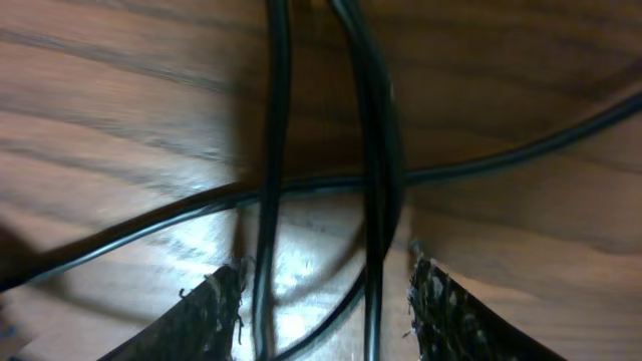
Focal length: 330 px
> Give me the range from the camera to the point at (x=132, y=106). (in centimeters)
roughly 8.5 centimetres
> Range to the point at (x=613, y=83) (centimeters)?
roughly 8.7 centimetres
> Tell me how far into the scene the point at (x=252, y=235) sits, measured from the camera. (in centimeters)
roughly 9.8 centimetres
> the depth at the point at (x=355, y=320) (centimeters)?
roughly 10.9 centimetres
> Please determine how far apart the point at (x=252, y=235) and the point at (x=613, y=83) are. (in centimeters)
roughly 10.9 centimetres
